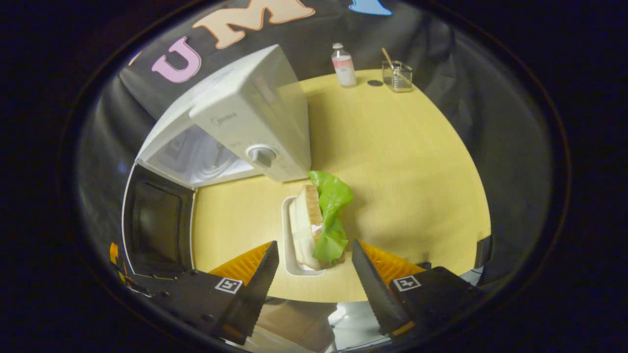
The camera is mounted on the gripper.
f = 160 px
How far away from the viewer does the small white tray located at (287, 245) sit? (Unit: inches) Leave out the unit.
9.9
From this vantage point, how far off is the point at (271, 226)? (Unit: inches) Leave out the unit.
12.2
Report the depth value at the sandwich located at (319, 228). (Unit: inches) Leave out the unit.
6.5
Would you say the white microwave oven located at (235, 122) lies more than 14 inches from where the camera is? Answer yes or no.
No
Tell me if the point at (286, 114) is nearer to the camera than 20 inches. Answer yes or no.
Yes
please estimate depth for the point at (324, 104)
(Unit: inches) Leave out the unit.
16.7
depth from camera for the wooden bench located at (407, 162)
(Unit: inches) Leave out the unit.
11.4
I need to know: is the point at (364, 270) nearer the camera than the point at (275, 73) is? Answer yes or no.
Yes
